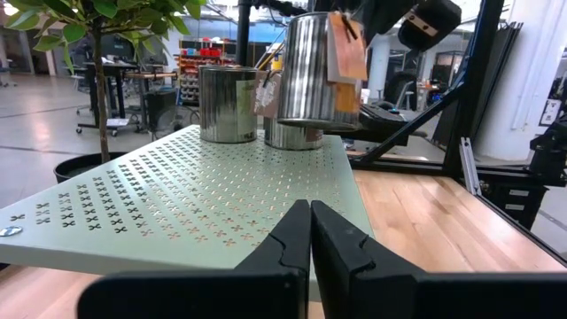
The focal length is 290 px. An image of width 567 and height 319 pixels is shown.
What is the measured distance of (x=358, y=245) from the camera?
2.75 inches

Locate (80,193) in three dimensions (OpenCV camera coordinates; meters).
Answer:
(-0.142, 0.021, 0.195)

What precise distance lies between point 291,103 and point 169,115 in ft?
9.705

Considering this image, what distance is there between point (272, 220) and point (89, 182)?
0.462 feet

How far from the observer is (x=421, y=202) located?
60.0 cm

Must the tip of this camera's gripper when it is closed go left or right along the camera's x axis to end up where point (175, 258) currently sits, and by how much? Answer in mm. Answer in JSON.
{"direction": "left", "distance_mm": 71}

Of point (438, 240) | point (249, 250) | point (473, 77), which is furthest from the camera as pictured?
point (473, 77)

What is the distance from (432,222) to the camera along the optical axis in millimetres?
528

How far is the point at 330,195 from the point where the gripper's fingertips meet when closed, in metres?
0.130

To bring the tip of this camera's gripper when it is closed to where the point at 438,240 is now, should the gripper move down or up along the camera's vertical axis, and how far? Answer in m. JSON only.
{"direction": "down", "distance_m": 0.109}

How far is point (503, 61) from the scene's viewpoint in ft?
10.690

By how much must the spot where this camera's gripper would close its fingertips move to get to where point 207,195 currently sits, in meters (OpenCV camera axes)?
(-0.070, 0.006, 0.108)

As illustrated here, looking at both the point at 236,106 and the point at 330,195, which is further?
the point at 236,106

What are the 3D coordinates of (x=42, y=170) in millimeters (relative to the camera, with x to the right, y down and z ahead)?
(-1745, 58, 2029)

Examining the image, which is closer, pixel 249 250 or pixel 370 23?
pixel 249 250

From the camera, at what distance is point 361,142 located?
85.1cm

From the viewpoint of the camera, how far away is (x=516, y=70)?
315.4 cm

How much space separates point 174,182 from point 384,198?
48.4cm

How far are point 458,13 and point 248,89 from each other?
0.800ft

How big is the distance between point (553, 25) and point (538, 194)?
3.256 m

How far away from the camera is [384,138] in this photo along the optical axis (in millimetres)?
838

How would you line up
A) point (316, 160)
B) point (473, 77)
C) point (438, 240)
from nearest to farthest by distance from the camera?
1. point (316, 160)
2. point (438, 240)
3. point (473, 77)

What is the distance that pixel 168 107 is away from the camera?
2.908 m

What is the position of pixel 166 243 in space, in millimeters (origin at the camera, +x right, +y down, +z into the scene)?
(-71, 48, 168)

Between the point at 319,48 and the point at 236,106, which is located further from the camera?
the point at 236,106

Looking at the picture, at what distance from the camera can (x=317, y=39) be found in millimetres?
235

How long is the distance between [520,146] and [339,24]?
153.14 inches
